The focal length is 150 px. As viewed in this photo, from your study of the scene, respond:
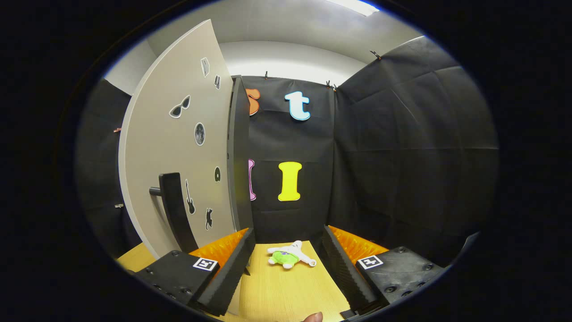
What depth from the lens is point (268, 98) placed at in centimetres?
98.0

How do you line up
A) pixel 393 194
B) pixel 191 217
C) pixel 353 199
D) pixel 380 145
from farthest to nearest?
pixel 353 199
pixel 380 145
pixel 393 194
pixel 191 217

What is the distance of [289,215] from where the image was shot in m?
1.06

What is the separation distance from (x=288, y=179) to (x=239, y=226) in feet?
2.10

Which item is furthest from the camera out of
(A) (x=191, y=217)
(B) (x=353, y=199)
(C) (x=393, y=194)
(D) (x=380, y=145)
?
(B) (x=353, y=199)

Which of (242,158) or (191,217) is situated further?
(242,158)

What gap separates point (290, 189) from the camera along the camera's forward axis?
3.452 feet

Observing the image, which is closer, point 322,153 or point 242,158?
point 242,158

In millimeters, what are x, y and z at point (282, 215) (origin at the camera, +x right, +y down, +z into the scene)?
(-32, 444, 1043)

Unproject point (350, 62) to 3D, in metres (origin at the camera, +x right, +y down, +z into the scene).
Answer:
(0.771, -1.392, 1.189)

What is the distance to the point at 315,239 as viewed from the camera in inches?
44.50

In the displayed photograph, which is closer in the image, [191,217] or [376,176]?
[191,217]

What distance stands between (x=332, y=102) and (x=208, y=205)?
127.8cm

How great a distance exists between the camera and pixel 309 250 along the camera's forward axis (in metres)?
0.75

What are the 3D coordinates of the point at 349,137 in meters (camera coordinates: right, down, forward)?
(0.452, -0.217, 0.956)

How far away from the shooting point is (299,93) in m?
1.04

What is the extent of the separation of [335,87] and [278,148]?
88.6 cm

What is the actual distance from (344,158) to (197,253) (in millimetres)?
1080

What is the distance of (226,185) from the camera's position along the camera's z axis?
0.41 meters

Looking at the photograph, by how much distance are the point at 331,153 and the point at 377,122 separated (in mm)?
513

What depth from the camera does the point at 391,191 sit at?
57.9 cm

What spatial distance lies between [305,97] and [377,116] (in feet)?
2.05

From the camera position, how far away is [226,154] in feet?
1.39
